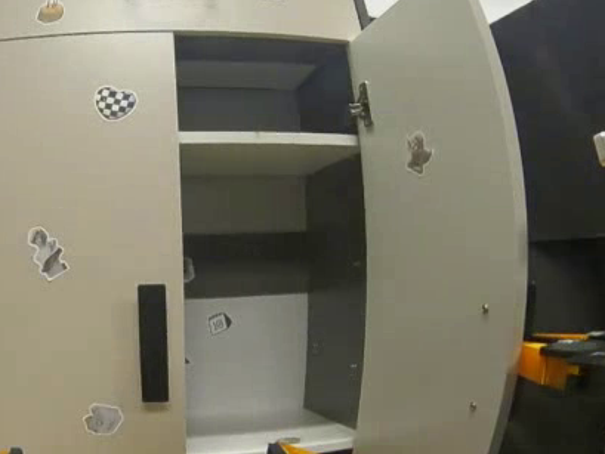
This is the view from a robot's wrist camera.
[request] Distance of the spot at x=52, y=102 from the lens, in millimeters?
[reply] 443 mm
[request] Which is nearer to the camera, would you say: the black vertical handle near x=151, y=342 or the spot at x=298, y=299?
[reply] the black vertical handle near x=151, y=342
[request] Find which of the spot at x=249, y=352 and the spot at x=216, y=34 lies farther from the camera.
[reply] the spot at x=249, y=352
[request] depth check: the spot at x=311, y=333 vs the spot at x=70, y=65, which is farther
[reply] the spot at x=311, y=333
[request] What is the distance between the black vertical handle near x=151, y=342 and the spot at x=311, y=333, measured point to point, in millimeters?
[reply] 408 mm
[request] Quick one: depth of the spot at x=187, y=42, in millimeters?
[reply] 537 mm
